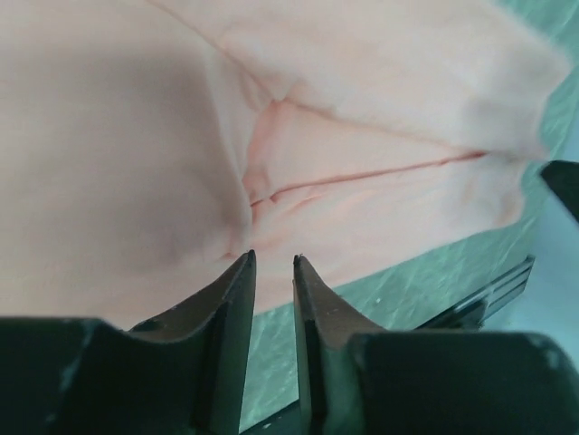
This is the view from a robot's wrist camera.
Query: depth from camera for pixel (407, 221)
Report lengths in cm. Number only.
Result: 32.9
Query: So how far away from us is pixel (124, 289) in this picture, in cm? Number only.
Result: 18.2
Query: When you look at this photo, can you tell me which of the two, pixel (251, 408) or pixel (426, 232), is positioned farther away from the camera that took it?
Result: pixel (426, 232)
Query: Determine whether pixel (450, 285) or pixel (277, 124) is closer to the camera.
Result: pixel (277, 124)
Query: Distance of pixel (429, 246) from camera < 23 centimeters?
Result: No.
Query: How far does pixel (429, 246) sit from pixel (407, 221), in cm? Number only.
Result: 6.4
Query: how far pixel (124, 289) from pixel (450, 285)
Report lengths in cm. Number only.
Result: 39.7
